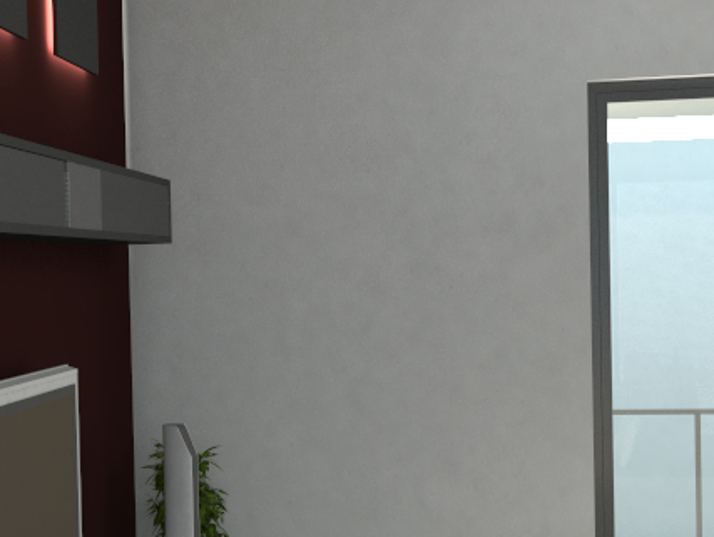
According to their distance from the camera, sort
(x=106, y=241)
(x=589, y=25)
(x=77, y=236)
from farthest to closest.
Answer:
1. (x=589, y=25)
2. (x=106, y=241)
3. (x=77, y=236)

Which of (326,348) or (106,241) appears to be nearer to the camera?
(106,241)

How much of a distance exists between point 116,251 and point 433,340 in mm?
1606

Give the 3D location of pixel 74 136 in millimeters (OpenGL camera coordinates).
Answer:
(-1236, 582, -6430)

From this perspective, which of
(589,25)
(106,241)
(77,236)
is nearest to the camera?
(77,236)

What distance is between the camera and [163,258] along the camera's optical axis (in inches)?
292

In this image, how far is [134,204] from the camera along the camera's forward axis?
623 cm

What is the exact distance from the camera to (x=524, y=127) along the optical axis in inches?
287

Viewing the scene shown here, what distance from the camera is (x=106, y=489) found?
6828 mm

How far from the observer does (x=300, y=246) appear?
7365 millimetres

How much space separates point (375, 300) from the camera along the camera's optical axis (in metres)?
7.34

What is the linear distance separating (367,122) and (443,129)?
0.37 m

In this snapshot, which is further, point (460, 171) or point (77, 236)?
point (460, 171)

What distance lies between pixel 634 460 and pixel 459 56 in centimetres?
212

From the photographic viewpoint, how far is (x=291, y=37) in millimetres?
7363

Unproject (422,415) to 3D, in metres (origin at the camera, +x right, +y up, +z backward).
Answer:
(0.31, -0.72, -7.32)

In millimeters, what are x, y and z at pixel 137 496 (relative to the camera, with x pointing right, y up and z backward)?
(-1107, -1154, -7428)

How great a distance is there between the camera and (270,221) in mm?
7375

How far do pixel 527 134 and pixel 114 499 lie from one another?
264 cm

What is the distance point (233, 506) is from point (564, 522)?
1.61 meters

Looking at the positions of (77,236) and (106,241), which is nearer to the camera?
(77,236)

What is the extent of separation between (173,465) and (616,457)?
2.22 m

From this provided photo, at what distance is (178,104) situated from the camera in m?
7.40
